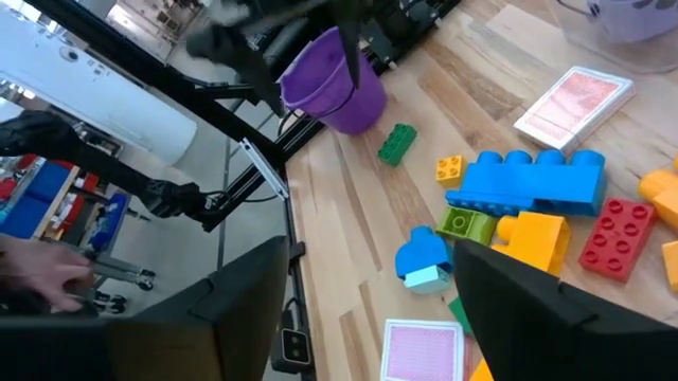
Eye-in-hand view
If a robot cleared objects in order of distance from the camera, farthest first, would the pink-white card pack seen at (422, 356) be cleared before the green block seen at (396, 144)?
A. yes B. no

B.

Would the green block seen at (396, 144) lead if the pink-white card pack and the green block seen at (396, 144) got reeled in toward the camera together?
A. yes B. no

B.

If the gripper was sweeping rightward in the camera view to line up with the pink-white card pack and stopped now, which describes its error, overshot or stopped short?
A. overshot B. stopped short

B.

